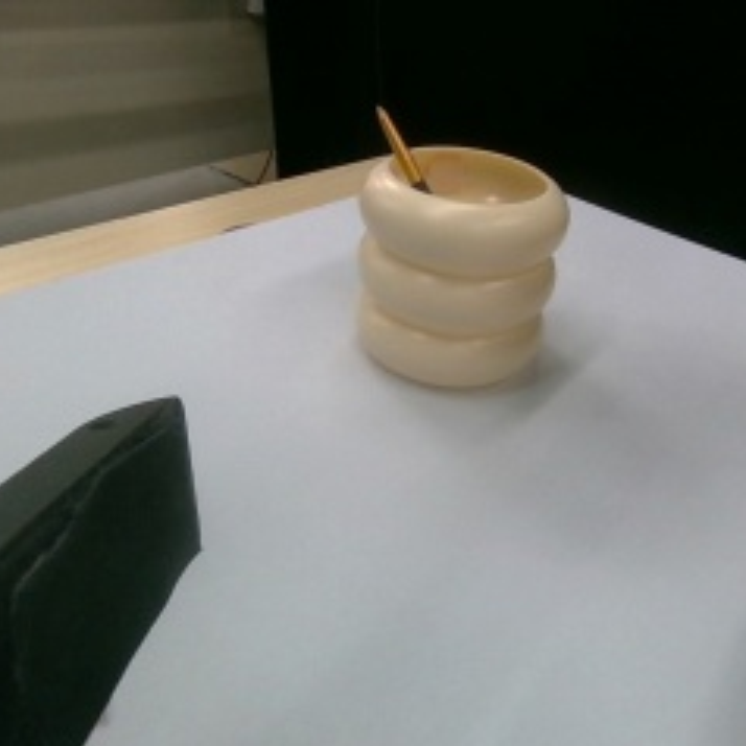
Compared to 70mm, is the cream ribbed cup seen at x=459, y=242 wider? Return a boolean.
true

What distance separates the cream ribbed cup seen at x=459, y=242 from the camera?
299mm

